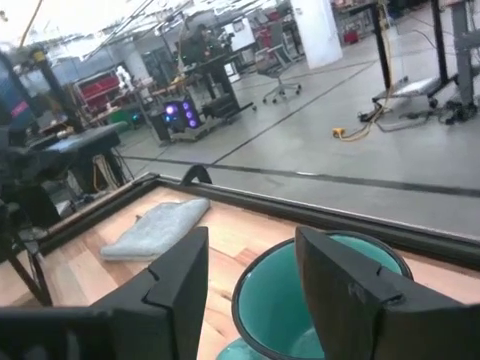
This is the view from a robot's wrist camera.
Q1. If the end effector travels 10 inches straight along where it's pointed, does it stop short of the mug at pixel (272, 292)? Yes or no?
A1. No.

Q2. Which vertical way does the arm shift, in its camera's picture, to aim straight at the mug at pixel (272, 292)?
A2. down

Q3. Exercise: find the lateral displacement from the fingertips to the mug at pixel (272, 292). Report lengths in inches.
A3. right by 1.1

